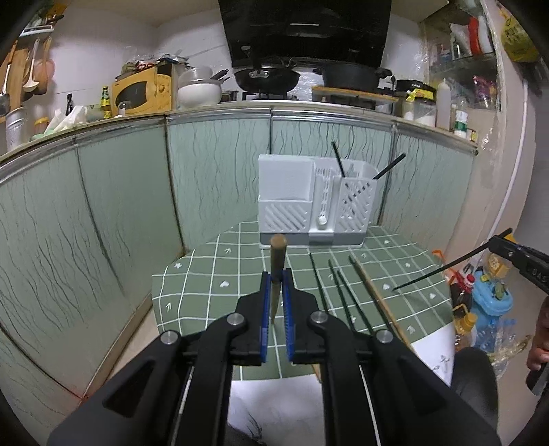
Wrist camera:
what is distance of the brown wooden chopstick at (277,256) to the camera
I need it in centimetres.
Somewhere near 10.7 centimetres.
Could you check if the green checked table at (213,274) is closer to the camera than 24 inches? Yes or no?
yes
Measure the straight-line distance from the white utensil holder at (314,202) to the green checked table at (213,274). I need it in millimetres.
Estimated: 235 millimetres.
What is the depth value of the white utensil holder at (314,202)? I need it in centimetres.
The white utensil holder at (314,202) sits about 40.5 centimetres away.
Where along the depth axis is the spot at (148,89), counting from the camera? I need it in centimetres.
Estimated at 77.3 centimetres.
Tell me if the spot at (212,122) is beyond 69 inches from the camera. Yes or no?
no
